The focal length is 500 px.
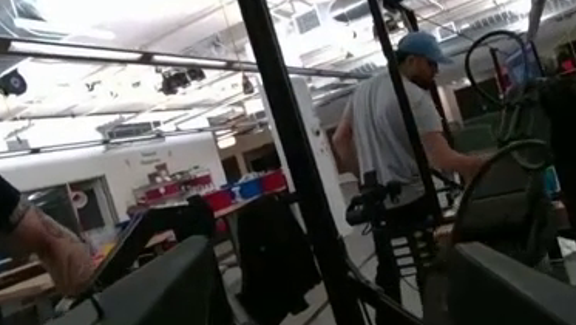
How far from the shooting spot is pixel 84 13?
349.2 centimetres

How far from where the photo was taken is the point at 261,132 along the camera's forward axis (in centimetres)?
553.7

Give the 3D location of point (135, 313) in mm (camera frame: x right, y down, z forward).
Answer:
(-21, 21, 69)

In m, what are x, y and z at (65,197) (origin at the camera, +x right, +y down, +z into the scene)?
(-2.299, 0.359, 5.166)

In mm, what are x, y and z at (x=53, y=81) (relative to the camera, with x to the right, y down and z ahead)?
(-2401, -829, 5123)

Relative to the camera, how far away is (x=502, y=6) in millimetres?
5093

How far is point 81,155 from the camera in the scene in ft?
17.19

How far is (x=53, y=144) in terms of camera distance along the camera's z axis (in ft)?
17.01

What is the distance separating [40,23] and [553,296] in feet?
12.66

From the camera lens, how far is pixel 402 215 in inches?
84.59

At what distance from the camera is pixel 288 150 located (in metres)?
0.78

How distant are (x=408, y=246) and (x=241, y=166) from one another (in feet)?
11.61

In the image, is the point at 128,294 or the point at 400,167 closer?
the point at 128,294

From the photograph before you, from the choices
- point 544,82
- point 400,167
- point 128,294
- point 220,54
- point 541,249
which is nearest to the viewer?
point 128,294

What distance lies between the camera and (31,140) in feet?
16.91

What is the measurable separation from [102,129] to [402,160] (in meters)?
3.95

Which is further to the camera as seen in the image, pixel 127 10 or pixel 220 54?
pixel 220 54

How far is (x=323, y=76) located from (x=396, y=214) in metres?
3.40

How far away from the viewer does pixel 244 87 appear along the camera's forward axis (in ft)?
18.13

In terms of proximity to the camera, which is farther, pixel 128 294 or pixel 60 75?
pixel 60 75

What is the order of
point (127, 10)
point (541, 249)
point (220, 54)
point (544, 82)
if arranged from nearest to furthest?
point (541, 249)
point (544, 82)
point (127, 10)
point (220, 54)

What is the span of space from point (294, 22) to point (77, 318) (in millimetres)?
5358

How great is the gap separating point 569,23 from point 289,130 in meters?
5.22
